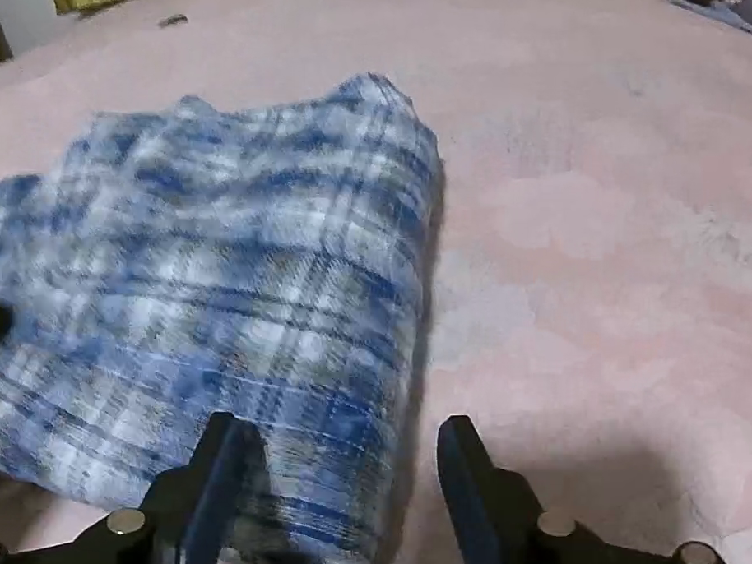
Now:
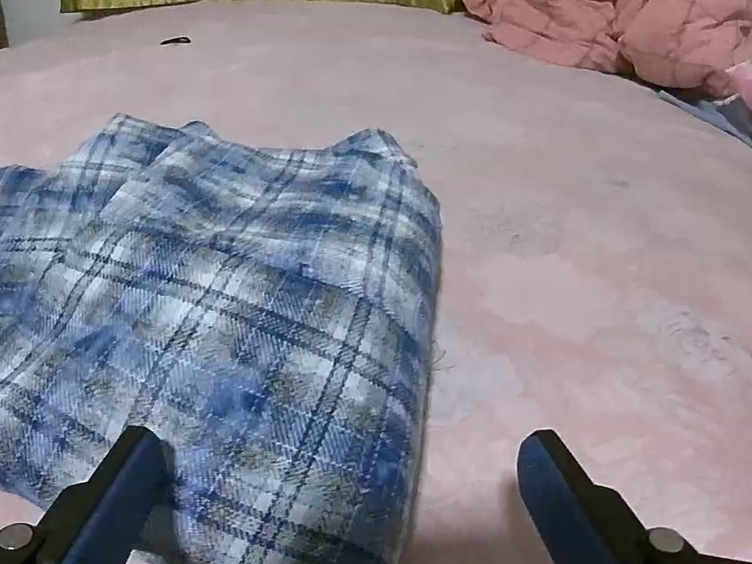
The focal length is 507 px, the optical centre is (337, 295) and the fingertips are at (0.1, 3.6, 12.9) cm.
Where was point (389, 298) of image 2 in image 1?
[353, 245]
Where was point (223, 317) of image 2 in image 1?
[183, 306]
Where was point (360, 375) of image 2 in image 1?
[316, 332]
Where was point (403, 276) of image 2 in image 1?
[372, 219]
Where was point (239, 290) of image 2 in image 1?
[196, 274]
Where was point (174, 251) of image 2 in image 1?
[140, 251]
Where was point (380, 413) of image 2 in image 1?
[339, 366]
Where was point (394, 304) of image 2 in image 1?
[359, 250]
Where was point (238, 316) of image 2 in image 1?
[195, 302]
